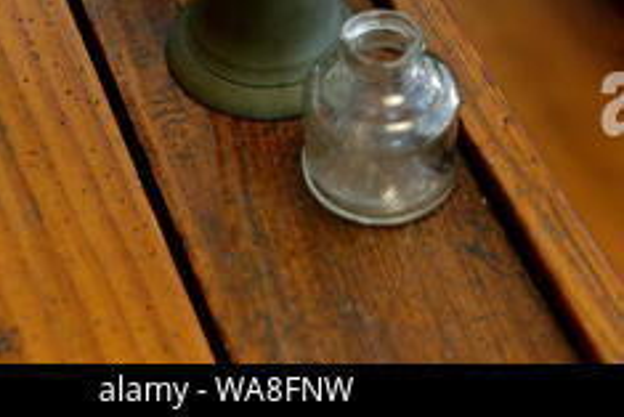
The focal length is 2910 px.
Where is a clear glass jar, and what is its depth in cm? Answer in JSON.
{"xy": [381, 123], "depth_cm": 92.5}
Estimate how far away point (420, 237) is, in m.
0.917
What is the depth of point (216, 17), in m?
0.969
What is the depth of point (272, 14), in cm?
96.3
